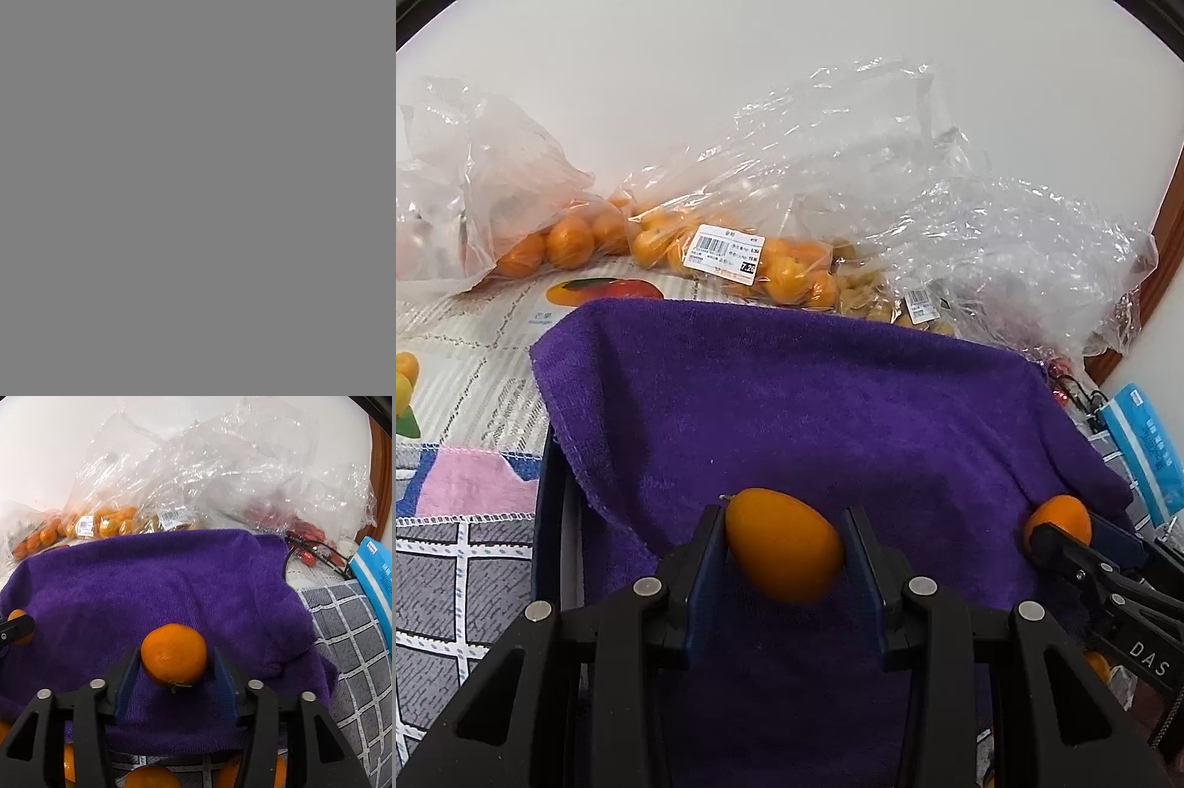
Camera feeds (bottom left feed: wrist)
Q1. Quick check: width of the tangerine located at x=174, y=657?
A1. I'd say 3.9cm.

Q2. What's the z-distance of the tangerine located at x=174, y=657 from the camera?
A2. 9.7cm from the camera.

